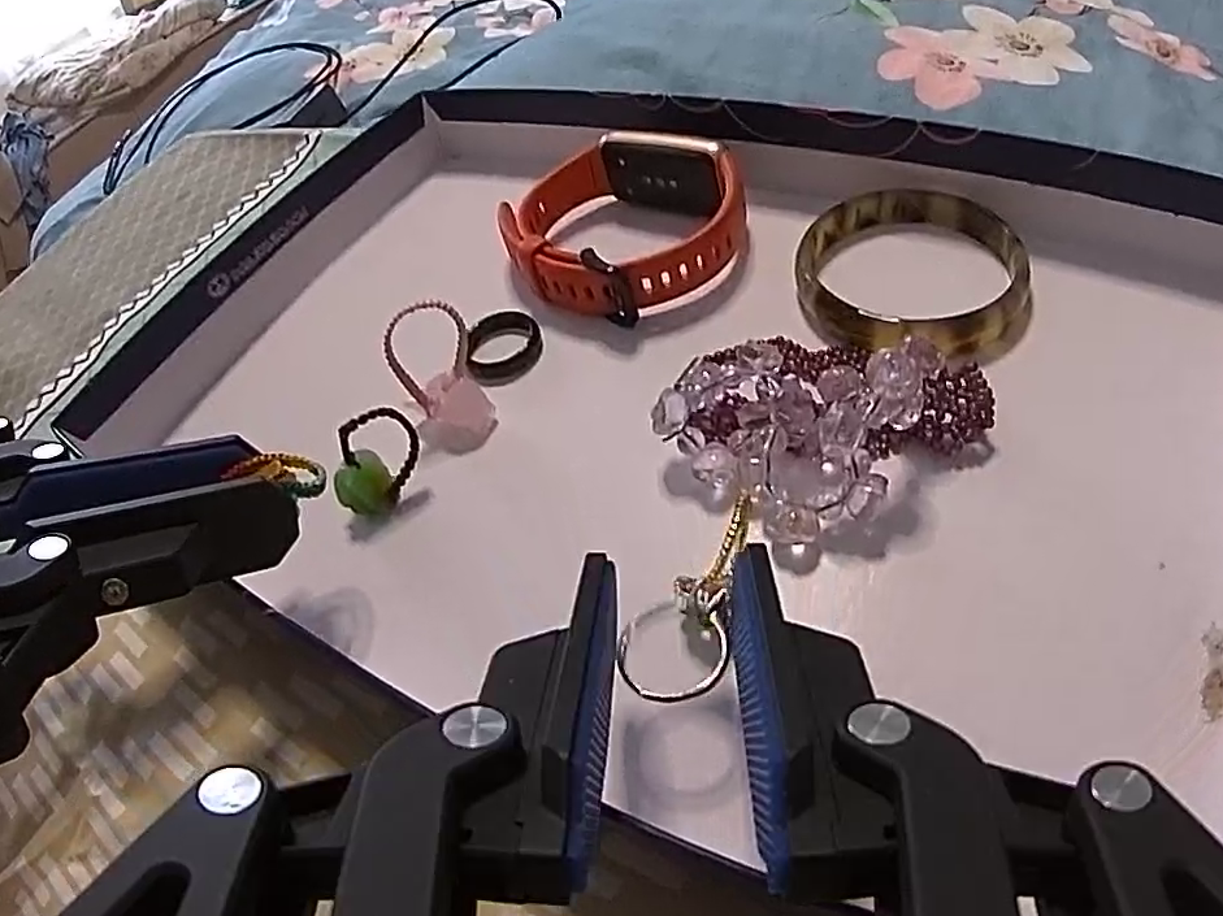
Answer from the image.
### What's the minimum gripper opening that fits around the orange smartwatch? (Unit: cm) A rough figure will do. Say it as you would aloud.
seven centimetres

### Who's farther from the camera here, the green charm at (363, 481) or the orange smartwatch?
the orange smartwatch

### Give me the direct distance from the green charm at (363, 481) to the orange smartwatch at (651, 170). (Unit: cm) A rough figure will do. Say it as you would aloud.
twelve centimetres

